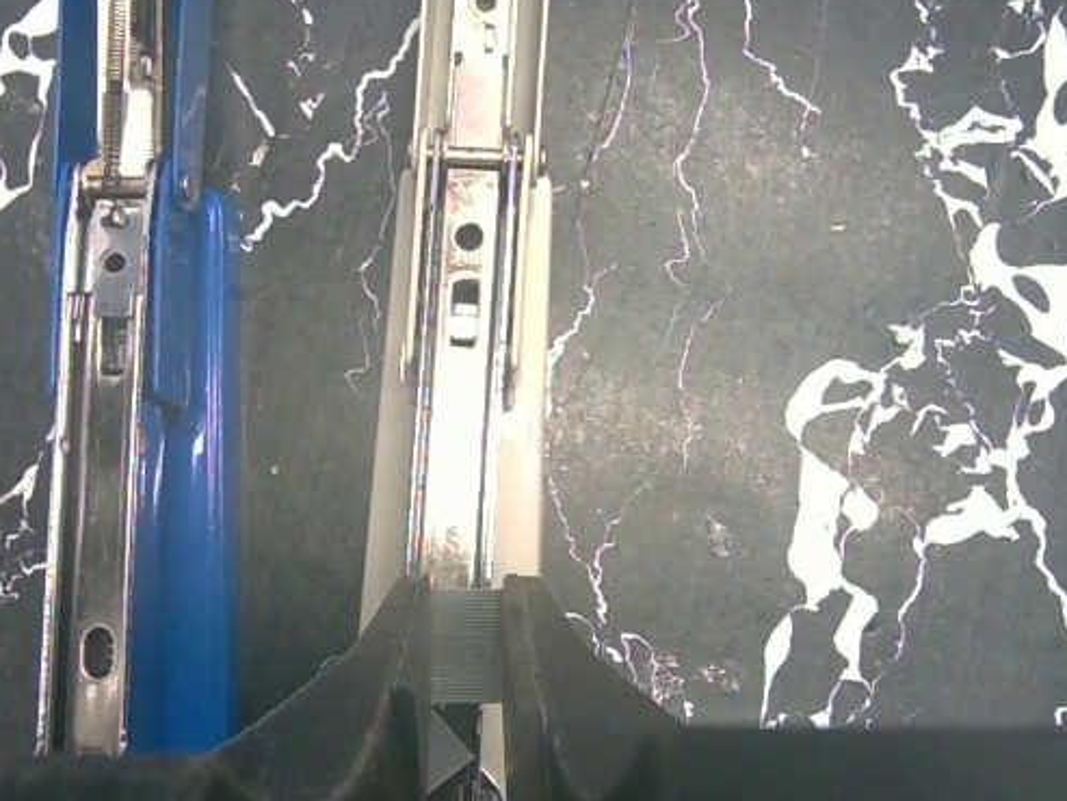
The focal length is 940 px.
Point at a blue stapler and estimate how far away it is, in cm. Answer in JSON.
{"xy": [141, 598], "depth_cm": 16.9}
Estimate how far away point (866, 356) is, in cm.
19.6
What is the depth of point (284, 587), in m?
0.194
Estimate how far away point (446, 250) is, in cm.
17.3
